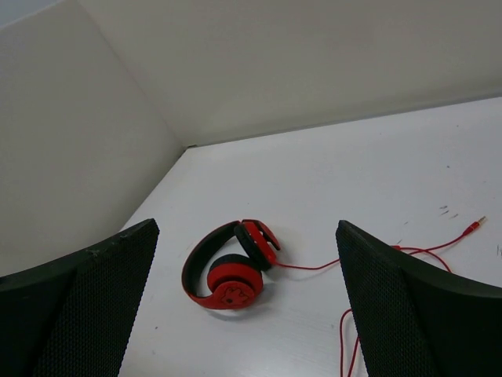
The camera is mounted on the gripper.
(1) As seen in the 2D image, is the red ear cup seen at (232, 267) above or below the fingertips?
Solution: below
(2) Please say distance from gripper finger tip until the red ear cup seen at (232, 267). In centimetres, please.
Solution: 32.6 centimetres
